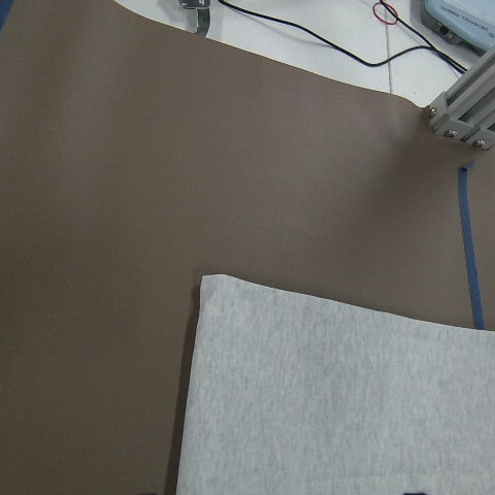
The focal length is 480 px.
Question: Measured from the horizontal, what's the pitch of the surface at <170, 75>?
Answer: about 0 deg

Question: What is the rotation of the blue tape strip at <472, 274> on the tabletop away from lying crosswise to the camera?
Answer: about 84 deg

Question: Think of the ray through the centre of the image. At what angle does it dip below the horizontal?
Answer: about 60 deg

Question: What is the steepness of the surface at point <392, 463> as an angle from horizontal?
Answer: about 1 deg

